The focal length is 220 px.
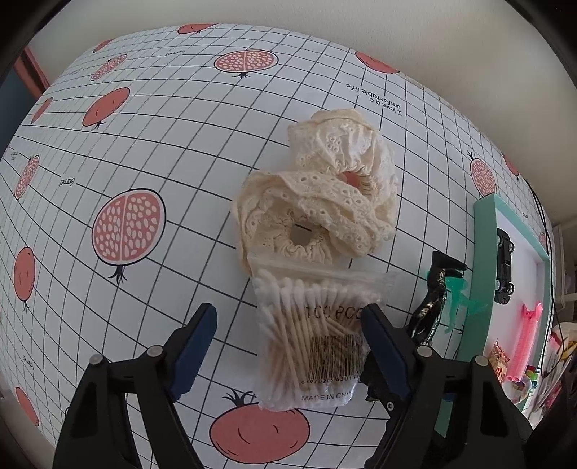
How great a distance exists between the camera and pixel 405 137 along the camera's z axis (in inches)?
7.05

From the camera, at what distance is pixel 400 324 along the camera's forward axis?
0.142m

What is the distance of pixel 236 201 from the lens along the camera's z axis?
11.9cm

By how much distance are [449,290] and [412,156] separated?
0.127 meters

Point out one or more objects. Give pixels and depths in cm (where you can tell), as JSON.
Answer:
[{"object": "tablecloth", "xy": [144, 144], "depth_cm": 14.7}, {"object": "teal-rimmed tray", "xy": [485, 260]}, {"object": "pink coil", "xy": [525, 343]}, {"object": "black toy car", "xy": [504, 267]}]

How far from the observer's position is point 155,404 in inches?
1.76

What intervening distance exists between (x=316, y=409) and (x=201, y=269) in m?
0.124

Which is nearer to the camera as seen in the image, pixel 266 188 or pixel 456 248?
pixel 266 188

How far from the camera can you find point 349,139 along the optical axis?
0.337ft

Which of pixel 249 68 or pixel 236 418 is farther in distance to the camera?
pixel 249 68

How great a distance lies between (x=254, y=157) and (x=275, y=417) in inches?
7.32

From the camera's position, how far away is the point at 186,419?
0.362ft

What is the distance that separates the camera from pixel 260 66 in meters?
0.179

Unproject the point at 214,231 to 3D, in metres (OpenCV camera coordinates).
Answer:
(-0.048, -0.011, 0.140)

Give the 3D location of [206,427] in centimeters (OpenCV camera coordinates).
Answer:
(-5.8, 12.7, 11.1)

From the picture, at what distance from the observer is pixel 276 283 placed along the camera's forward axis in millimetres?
105

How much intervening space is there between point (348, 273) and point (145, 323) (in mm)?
135

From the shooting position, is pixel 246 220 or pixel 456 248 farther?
pixel 456 248
